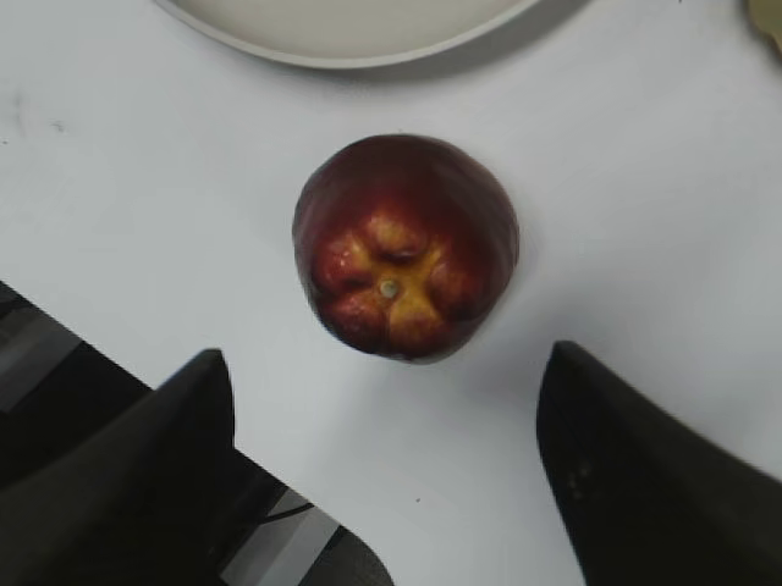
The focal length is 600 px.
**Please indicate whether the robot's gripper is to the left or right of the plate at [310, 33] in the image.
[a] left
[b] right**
b

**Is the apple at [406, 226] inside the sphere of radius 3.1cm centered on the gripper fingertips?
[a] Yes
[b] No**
b

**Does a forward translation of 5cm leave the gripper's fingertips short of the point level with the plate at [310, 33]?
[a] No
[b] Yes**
b

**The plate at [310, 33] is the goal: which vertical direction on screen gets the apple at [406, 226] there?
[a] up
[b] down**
a

